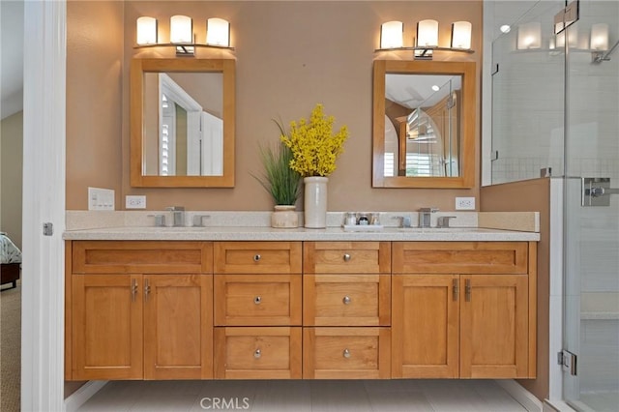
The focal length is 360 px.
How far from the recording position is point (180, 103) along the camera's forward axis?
2254 millimetres

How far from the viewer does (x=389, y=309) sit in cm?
170

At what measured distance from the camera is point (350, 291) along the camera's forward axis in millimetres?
1702

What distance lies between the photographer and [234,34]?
2.26 metres

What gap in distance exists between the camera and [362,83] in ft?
7.42

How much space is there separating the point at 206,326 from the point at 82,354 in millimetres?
585

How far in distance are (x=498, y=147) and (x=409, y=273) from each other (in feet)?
3.58

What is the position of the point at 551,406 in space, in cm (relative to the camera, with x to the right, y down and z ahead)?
(110, 91, 162)

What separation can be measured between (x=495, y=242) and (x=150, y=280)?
166 cm

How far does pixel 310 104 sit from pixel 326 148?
0.37 metres

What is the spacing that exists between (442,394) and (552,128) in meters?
1.52

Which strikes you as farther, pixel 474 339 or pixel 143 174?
pixel 143 174

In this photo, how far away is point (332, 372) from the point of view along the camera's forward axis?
1688 millimetres

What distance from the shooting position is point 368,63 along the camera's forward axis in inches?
89.1

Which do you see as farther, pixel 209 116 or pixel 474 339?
pixel 209 116

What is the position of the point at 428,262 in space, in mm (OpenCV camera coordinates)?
(577, 273, 1720)

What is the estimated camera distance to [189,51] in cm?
224

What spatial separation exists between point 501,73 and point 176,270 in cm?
218

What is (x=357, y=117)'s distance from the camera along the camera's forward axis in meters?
2.26

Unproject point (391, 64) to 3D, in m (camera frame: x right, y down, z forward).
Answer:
(0.51, -0.88, 2.22)

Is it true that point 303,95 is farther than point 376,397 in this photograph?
Yes
